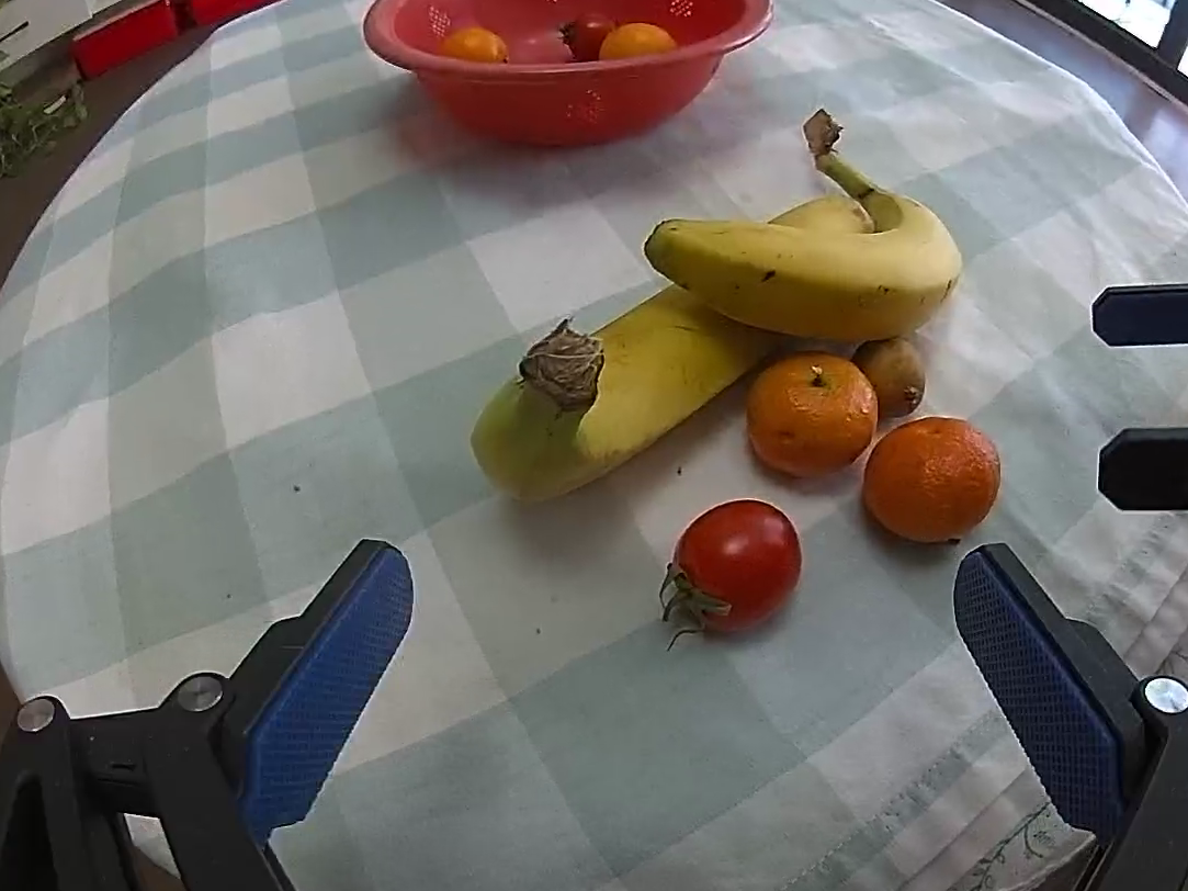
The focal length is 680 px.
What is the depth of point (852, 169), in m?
0.277
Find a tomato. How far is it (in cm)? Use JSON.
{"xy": [735, 564], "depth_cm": 15.3}
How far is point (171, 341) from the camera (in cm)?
20.6
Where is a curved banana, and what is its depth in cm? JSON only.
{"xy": [766, 277], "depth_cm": 17.7}
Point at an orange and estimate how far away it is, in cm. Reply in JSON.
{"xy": [930, 485], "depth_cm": 16.6}
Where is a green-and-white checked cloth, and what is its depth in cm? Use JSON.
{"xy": [253, 331], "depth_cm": 21.3}
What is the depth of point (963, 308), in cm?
25.1
